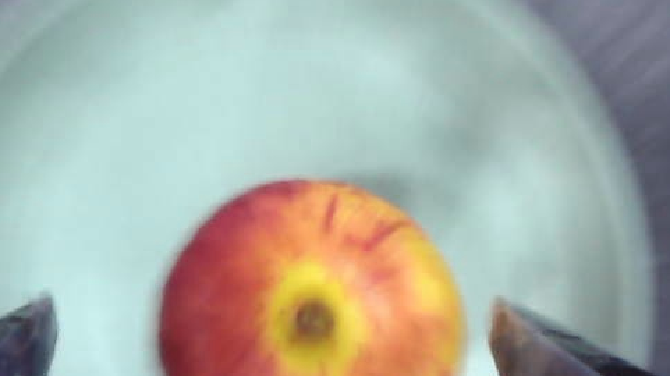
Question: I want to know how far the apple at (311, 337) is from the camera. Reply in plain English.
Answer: Measured from the camera, the apple at (311, 337) is 116 mm away.

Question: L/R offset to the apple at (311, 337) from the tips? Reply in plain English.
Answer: Measured left/right from the fingertips, the apple at (311, 337) sits 6 mm to the right.

